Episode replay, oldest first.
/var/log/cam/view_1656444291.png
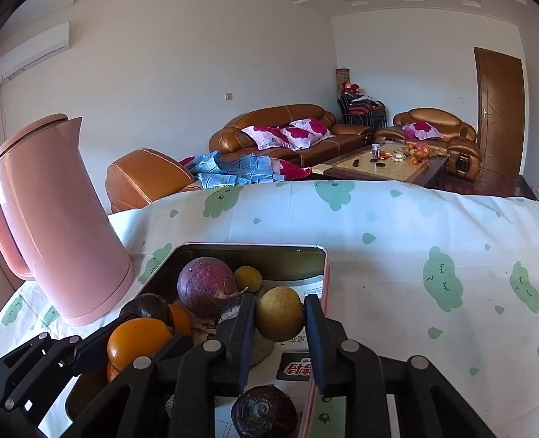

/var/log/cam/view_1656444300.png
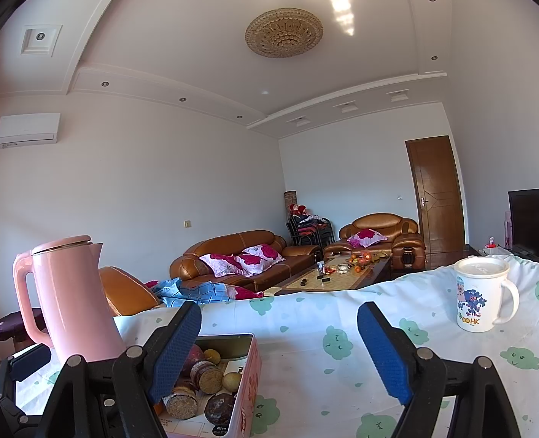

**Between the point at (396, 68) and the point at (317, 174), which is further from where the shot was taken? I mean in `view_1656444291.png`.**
The point at (396, 68)

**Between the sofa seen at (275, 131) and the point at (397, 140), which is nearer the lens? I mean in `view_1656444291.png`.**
The sofa seen at (275, 131)

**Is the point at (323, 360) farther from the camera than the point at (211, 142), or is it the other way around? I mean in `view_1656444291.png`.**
The point at (211, 142)

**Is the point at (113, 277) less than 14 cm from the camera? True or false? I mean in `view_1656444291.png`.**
False

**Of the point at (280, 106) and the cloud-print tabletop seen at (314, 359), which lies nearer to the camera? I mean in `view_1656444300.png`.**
The cloud-print tabletop seen at (314, 359)

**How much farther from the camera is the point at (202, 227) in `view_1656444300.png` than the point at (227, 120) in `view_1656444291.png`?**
52 cm

